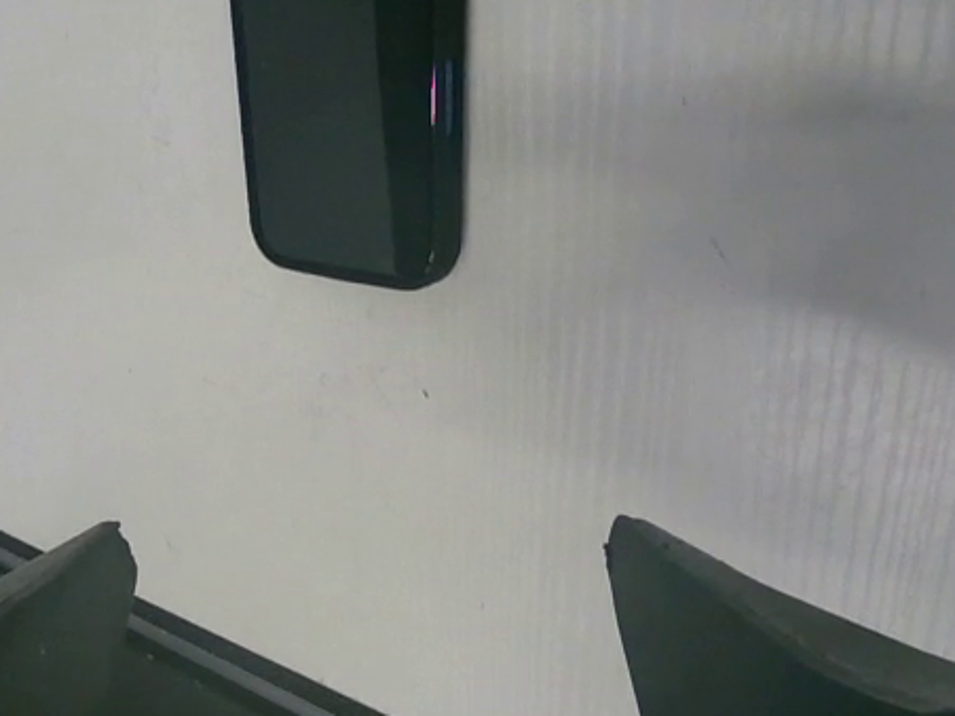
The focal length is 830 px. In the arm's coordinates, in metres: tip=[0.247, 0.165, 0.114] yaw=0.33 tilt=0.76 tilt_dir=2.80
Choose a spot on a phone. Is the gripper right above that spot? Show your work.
Phone: at (345, 5)
Where the gripper would land: (602, 373)
Error right in the image ≈ -0.075 m
Error up in the image ≈ 0.091 m
Image right, in the arm's axes = (cos(yaw), sin(yaw)) = (cos(0.33), sin(0.33)) = (0.946, 0.324)
Image up, in the arm's axes = (-sin(yaw), cos(yaw)) = (-0.324, 0.946)
Move = error right * image right + error up * image up = -0.075 * (0.946, 0.324) + 0.091 * (-0.324, 0.946) = (-0.100, 0.062) m
Goal = tip + move = (0.247, 0.165) + (-0.100, 0.062) = (0.147, 0.227) m
Distance to move = sqrt((-0.100)^2 + 0.062^2) = 0.118 m
Lined up (within 0.02 m)? 0.118 >= 0.02, so no
